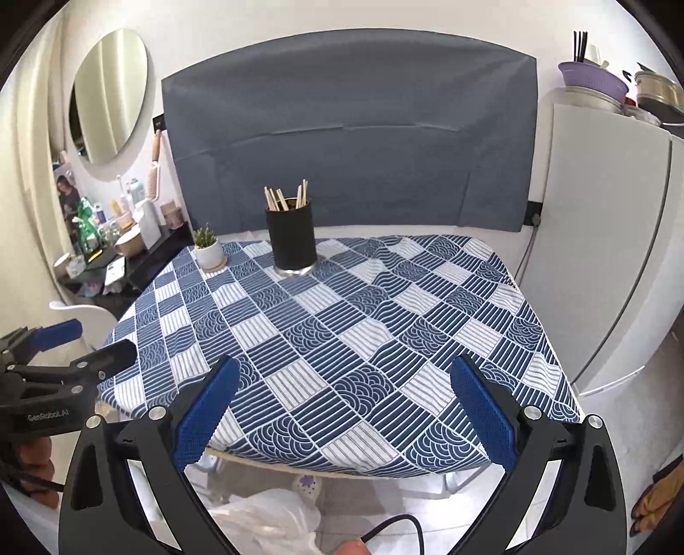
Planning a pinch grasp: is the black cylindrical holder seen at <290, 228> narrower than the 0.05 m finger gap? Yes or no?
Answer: no
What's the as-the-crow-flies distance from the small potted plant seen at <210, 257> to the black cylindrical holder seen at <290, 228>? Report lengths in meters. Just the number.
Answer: 0.258
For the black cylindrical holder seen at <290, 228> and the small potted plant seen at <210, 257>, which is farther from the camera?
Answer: small potted plant
